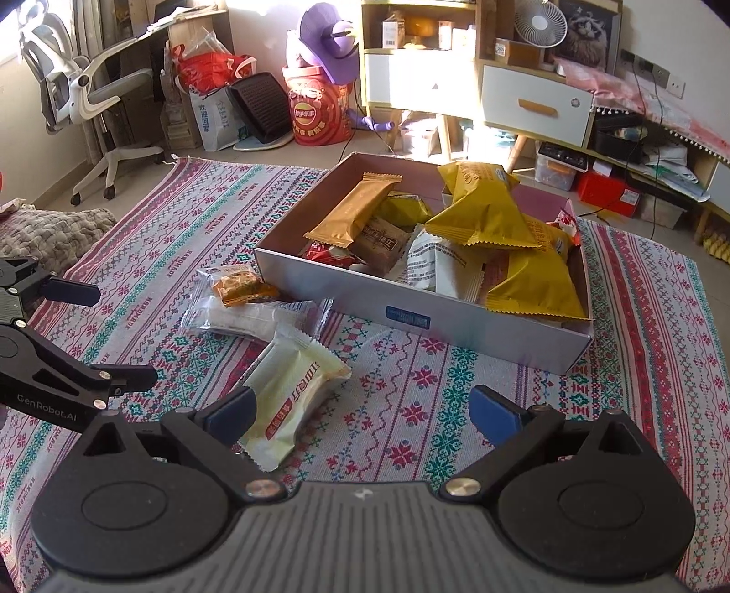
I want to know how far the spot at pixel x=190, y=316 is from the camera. The spot at pixel x=190, y=316 sits 27 cm from the camera.
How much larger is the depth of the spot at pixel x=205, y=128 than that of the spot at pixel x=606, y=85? With the spot at pixel x=606, y=85 set to zero depth, the spot at pixel x=205, y=128 sits at 62 cm.
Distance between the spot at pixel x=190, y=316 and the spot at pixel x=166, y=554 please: Measured point to point, the spot at pixel x=190, y=316 and the spot at pixel x=166, y=554 are 26 cm apart.
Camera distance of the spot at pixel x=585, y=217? The z-distance from the camera to the spot at pixel x=585, y=217 is 91 cm.
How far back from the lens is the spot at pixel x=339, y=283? The scene depth at the spot at pixel x=339, y=283 is 24 cm.
